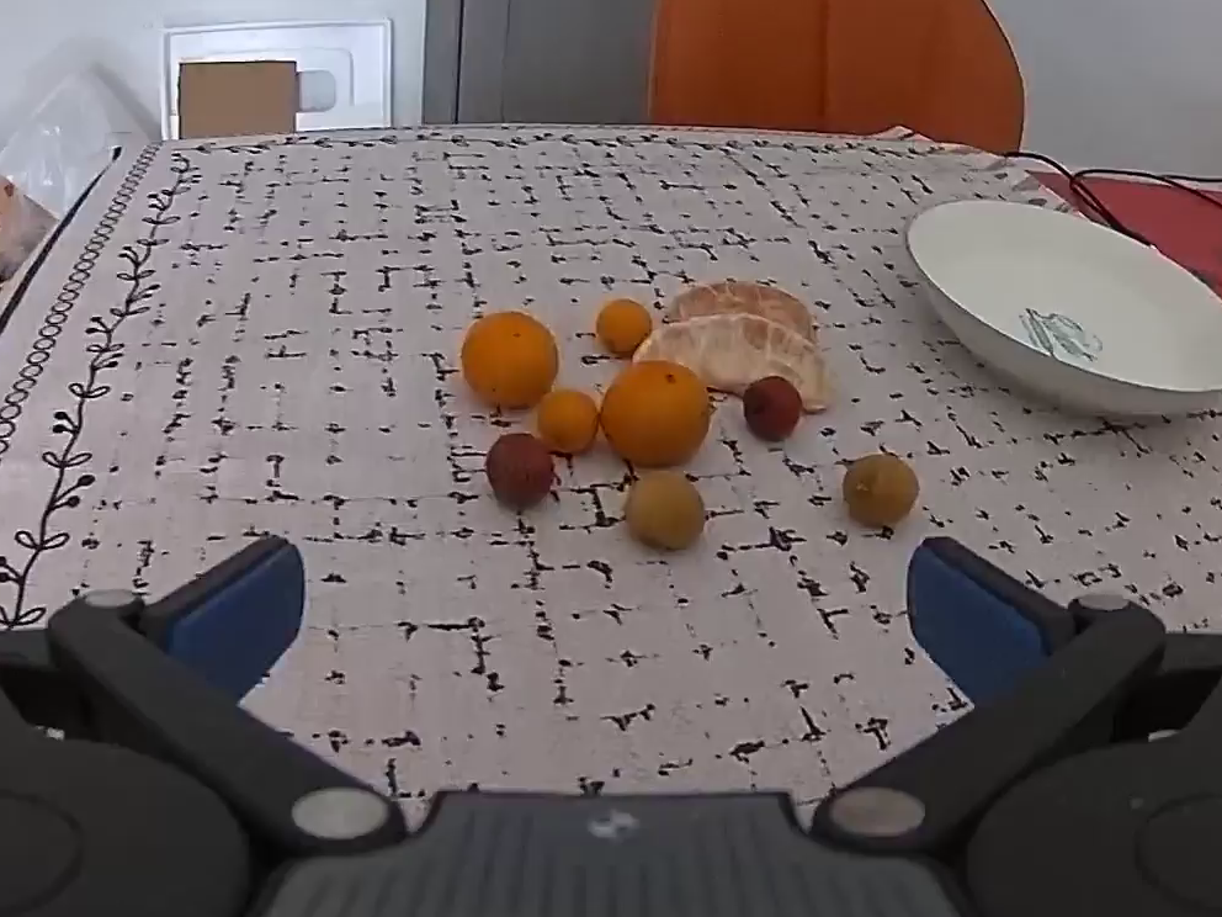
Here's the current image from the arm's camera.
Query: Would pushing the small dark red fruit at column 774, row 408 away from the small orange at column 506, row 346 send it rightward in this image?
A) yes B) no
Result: A)
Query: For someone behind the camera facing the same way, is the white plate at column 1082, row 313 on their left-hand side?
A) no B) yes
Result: A)
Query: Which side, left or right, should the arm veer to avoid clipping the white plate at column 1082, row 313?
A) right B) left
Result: B)
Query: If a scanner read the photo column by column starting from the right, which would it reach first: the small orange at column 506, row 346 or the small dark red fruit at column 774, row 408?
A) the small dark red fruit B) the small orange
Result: A)
